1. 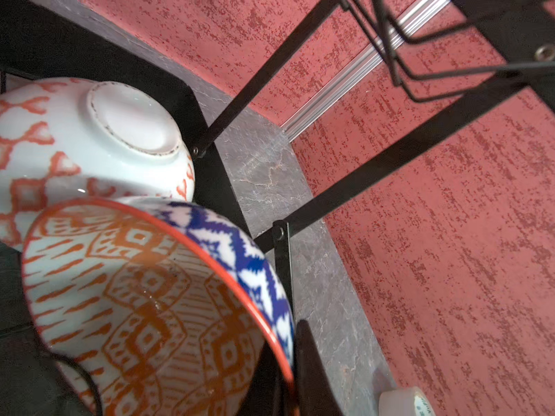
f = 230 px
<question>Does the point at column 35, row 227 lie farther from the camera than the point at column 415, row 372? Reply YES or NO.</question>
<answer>NO</answer>
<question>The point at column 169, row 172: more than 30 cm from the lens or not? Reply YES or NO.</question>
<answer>NO</answer>
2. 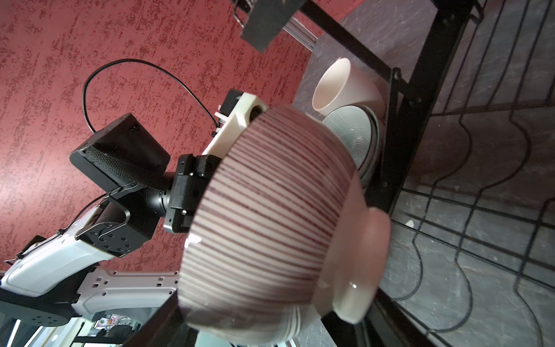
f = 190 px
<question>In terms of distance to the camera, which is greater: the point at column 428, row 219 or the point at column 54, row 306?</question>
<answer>Looks like the point at column 54, row 306.</answer>
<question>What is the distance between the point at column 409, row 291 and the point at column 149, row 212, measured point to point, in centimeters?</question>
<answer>The distance is about 31.3 cm.</answer>
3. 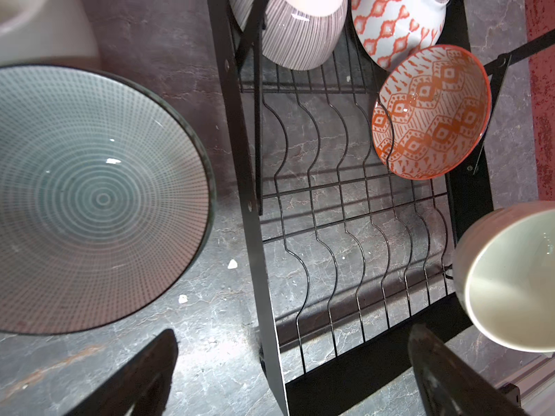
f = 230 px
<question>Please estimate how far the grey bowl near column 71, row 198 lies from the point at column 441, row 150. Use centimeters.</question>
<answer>roughly 31.7 cm</answer>
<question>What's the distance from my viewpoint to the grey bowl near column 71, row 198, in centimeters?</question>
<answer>Somewhere near 14.9 cm.</answer>
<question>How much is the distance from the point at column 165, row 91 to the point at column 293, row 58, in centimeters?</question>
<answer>The distance is about 11.5 cm.</answer>
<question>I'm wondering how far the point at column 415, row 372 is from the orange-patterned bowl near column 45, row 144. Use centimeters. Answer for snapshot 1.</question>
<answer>Just about 57.2 cm.</answer>
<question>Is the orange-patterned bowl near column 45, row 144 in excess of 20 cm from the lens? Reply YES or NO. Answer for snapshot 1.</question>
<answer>NO</answer>
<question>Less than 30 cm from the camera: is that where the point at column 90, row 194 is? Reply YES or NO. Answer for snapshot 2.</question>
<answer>NO</answer>
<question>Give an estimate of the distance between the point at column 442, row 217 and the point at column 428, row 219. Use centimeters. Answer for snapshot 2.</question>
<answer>~1.4 cm</answer>
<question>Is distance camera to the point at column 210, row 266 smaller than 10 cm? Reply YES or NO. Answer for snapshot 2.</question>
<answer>YES</answer>
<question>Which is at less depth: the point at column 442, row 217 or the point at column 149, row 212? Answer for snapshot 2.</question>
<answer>The point at column 442, row 217 sits closer.</answer>
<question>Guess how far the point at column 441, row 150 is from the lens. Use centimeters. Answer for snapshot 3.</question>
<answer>Maybe 23.9 cm.</answer>
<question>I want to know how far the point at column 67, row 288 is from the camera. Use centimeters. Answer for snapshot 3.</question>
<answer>I'd say 13.1 cm.</answer>
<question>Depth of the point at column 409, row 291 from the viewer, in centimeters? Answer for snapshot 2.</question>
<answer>Maybe 21.2 cm.</answer>
